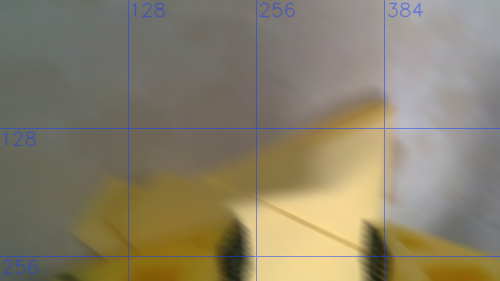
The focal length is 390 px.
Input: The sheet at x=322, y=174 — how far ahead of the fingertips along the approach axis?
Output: The remaining forward travel before the fingers are even with the sheet at x=322, y=174 is 1.8 centimetres.
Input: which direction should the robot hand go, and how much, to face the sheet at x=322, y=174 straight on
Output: Pointing the fingers straight at the sheet at x=322, y=174 calls for a shift of 0.5 centimetres to the right and 0.6 centimetres up.
